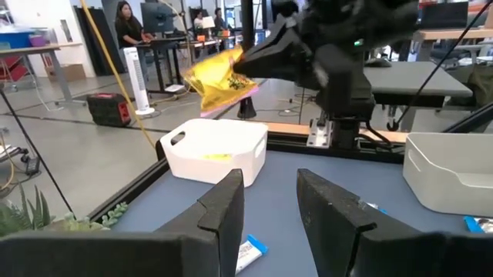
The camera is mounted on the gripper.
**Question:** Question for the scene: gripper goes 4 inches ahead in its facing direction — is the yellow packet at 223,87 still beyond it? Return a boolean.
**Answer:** true

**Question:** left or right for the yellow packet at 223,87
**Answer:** left

